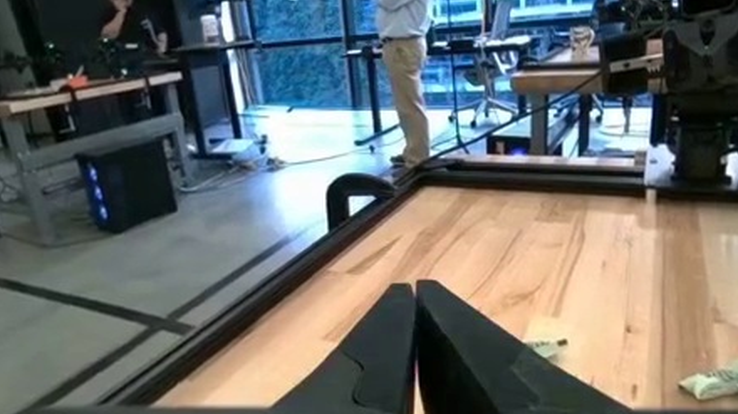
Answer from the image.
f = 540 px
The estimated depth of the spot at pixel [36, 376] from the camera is 201 centimetres.
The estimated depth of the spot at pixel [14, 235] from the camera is 361 centimetres.
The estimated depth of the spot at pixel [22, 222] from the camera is 388 centimetres.
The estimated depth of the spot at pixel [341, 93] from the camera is 550 centimetres.
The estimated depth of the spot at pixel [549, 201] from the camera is 71 centimetres.
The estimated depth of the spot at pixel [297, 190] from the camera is 399 centimetres.
